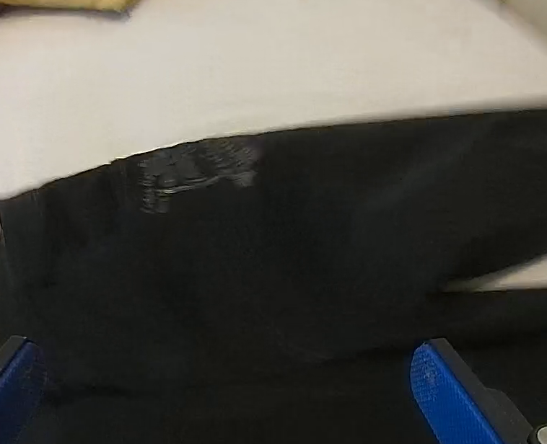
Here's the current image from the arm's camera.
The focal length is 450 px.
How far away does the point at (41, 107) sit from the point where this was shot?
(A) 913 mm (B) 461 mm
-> (B) 461 mm
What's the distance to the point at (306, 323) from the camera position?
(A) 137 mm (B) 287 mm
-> (B) 287 mm
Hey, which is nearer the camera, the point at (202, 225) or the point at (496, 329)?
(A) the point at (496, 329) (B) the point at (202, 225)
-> (A) the point at (496, 329)
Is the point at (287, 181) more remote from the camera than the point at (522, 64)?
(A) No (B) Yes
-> (A) No
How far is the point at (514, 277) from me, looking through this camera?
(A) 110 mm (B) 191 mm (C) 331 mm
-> (C) 331 mm
